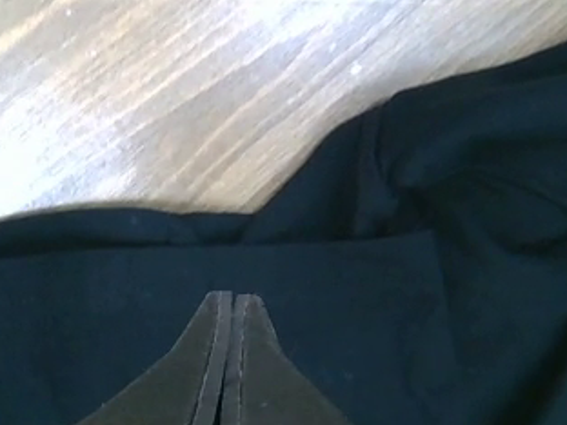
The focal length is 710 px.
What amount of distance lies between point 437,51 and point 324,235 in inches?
2.97

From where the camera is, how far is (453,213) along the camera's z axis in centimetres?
24.0

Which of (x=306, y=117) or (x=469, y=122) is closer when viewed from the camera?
(x=469, y=122)

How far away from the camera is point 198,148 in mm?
243

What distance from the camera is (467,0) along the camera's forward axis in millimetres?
247

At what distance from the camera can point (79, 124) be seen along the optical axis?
23.7 cm

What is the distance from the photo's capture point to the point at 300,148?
0.815ft

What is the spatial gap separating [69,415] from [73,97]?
106 millimetres

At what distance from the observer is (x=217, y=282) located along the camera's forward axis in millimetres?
235

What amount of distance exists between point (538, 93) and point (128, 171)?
136 mm

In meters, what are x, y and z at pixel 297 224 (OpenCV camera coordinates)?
(0.004, 0.004, 0.241)

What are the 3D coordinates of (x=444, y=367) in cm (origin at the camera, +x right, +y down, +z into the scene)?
(5.2, 5.1, 23.3)

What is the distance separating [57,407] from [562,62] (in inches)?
8.17

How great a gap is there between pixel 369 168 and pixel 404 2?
6.2 cm

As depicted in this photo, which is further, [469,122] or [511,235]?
[511,235]

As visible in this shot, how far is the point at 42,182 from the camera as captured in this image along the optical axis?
238mm

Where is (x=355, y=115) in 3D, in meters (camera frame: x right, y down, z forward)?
(0.025, -0.034, 0.249)

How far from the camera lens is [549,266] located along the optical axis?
0.24 metres

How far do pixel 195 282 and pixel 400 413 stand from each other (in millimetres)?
80

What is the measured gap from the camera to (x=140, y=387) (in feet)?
0.31
